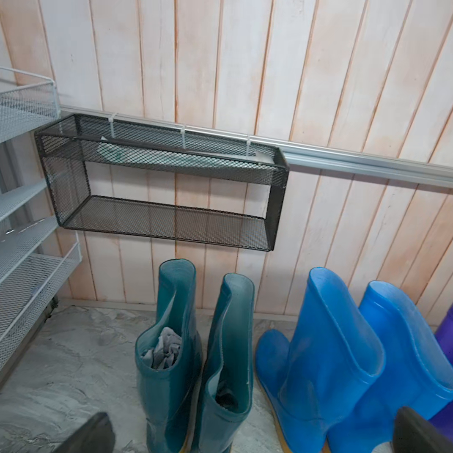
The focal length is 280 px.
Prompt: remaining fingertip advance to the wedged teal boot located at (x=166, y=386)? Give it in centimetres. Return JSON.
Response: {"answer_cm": 13.3}

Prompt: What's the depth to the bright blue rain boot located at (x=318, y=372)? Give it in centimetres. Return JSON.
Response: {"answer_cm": 35.8}

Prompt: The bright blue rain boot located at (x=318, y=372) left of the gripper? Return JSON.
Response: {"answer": false}

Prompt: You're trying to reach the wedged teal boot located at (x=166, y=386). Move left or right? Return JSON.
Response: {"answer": "left"}

